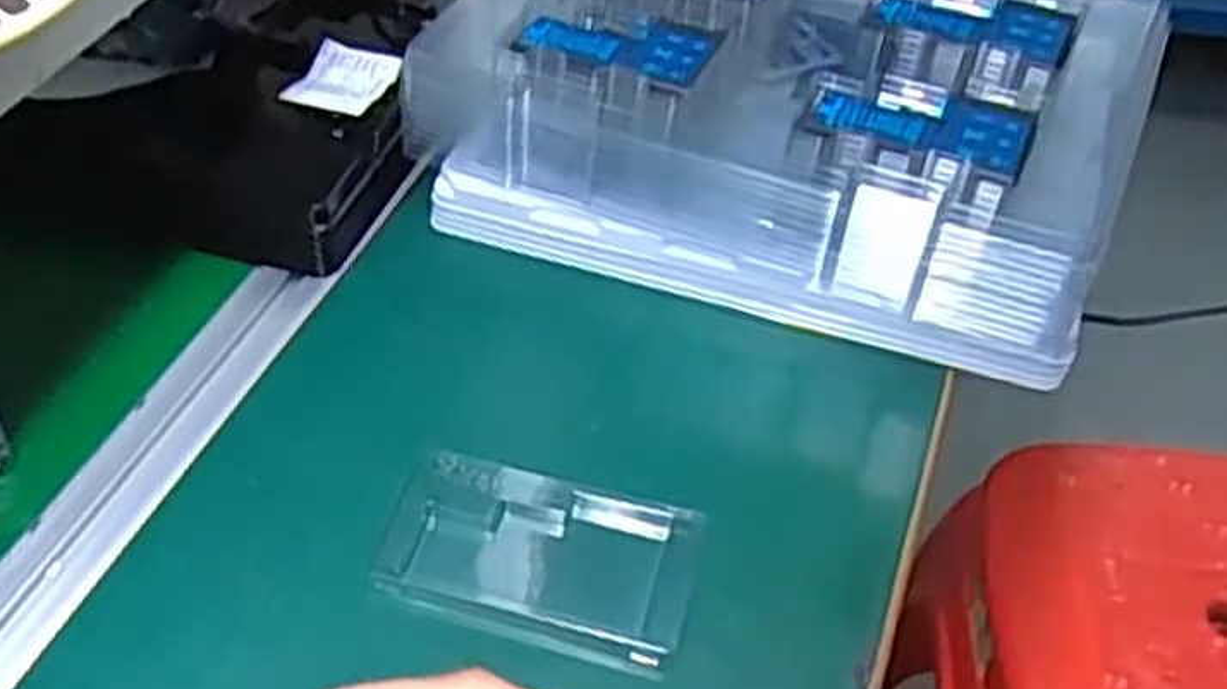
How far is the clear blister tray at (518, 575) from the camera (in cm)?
53.3
